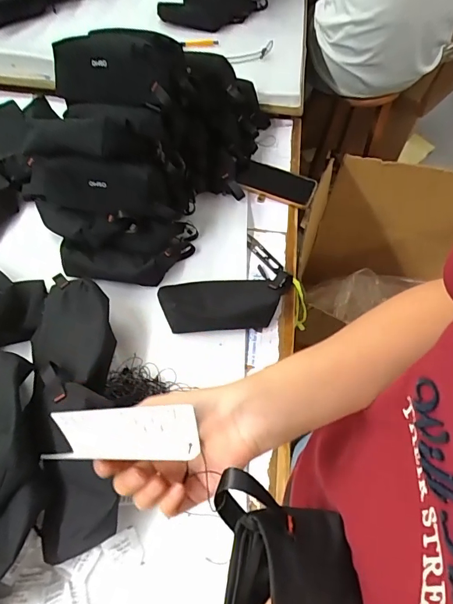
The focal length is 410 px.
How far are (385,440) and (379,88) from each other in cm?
117.6

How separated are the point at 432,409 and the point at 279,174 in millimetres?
679

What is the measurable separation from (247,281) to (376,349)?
36.3 centimetres

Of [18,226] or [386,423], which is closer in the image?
[386,423]

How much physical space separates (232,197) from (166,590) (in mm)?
601

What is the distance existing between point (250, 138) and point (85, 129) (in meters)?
0.359

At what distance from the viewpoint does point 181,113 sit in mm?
670

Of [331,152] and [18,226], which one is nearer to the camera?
[18,226]

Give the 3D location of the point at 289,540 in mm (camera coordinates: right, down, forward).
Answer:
(38, 142, 246)

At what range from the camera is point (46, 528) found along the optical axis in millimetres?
472

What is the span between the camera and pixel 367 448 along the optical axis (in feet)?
0.978

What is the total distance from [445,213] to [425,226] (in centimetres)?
6.2

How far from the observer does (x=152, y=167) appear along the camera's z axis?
0.620 meters

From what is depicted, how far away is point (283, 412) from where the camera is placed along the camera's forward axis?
11.21 inches

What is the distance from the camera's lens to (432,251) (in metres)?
1.329

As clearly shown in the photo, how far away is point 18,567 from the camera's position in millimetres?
460

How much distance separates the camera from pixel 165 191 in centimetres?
64.8

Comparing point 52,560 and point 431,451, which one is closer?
point 431,451

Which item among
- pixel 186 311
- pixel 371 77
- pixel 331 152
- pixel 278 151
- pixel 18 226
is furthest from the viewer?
pixel 331 152

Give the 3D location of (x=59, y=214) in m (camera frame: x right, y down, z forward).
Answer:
(-0.276, -0.145, 0.682)

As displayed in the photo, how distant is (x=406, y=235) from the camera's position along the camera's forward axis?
128.8 cm

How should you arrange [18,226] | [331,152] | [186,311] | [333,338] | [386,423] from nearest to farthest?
[386,423] → [333,338] → [186,311] → [18,226] → [331,152]

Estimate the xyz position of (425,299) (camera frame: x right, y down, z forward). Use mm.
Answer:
(166, -2, 343)
